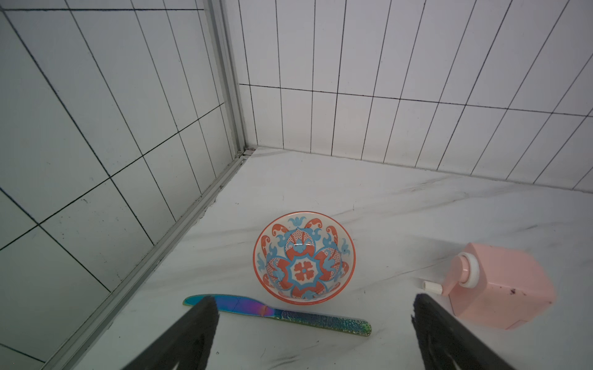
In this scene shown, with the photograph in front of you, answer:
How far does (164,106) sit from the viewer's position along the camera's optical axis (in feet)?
1.154

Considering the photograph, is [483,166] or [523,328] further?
[483,166]

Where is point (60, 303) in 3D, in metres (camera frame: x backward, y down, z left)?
(-0.249, 0.134, 0.291)

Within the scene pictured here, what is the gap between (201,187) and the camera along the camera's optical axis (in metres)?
0.453

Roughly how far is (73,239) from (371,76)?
52.9cm

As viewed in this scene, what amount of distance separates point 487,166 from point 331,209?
0.391 m

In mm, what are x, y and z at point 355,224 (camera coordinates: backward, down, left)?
(-345, 61, -89)

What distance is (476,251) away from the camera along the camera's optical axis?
8.76 inches

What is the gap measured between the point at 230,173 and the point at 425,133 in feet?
1.470

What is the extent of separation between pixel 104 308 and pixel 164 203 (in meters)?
0.159

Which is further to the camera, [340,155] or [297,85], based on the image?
[340,155]

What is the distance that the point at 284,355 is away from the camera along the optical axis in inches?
8.42

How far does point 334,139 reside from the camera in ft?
1.723

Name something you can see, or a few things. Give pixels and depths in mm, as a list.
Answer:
- bowl [305, 256]: 277 mm
- knife [289, 314]: 238 mm

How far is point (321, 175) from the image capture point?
1.481 feet

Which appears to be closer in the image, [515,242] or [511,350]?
[511,350]

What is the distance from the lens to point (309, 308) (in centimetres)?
24.6

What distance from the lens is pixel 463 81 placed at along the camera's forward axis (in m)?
0.388
